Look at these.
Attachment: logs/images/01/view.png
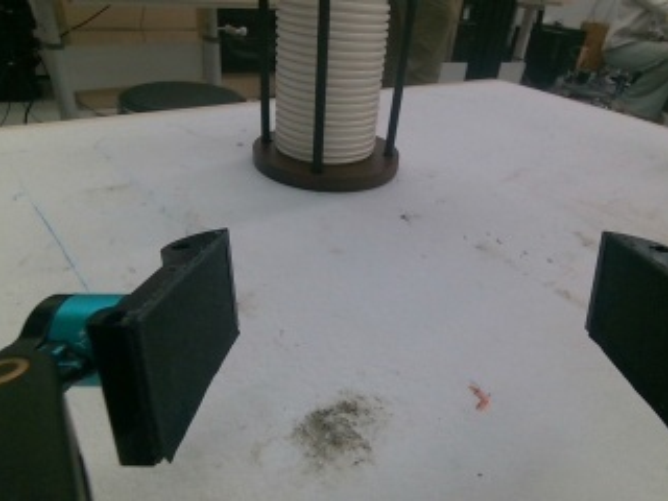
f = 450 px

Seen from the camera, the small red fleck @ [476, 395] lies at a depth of 15.9 cm.
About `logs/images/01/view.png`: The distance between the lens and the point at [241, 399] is 15.0 cm.
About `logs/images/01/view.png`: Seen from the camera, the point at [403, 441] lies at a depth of 14.1 cm.
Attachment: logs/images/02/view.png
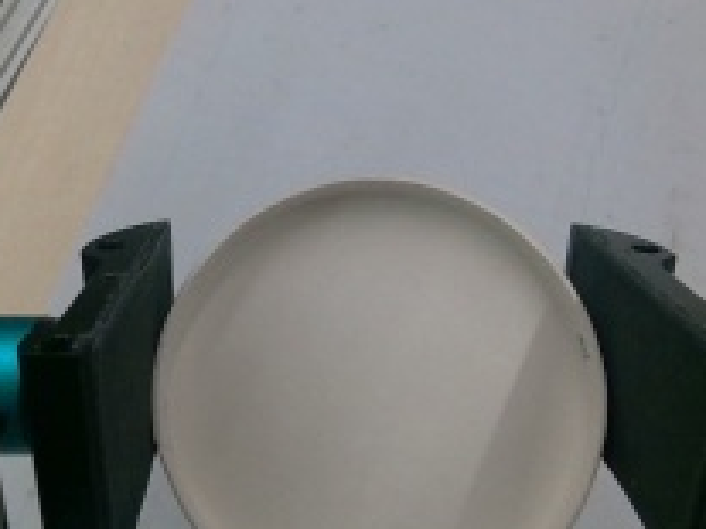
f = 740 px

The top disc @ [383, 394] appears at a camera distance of 8.0 cm.
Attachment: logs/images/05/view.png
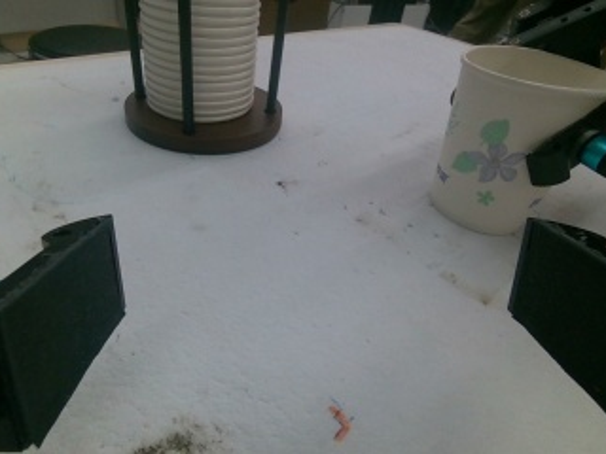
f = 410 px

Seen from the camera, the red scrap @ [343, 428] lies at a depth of 12.5 cm.
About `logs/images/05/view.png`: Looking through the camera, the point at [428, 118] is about 35.6 cm away.
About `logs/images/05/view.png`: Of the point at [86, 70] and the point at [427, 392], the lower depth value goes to the point at [427, 392].
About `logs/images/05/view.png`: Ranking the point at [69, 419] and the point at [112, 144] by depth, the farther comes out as the point at [112, 144].
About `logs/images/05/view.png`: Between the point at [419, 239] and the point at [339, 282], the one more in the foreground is the point at [339, 282].
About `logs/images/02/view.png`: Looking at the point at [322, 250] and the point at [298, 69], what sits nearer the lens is the point at [322, 250].
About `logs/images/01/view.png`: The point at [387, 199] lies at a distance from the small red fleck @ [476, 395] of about 16.2 cm.
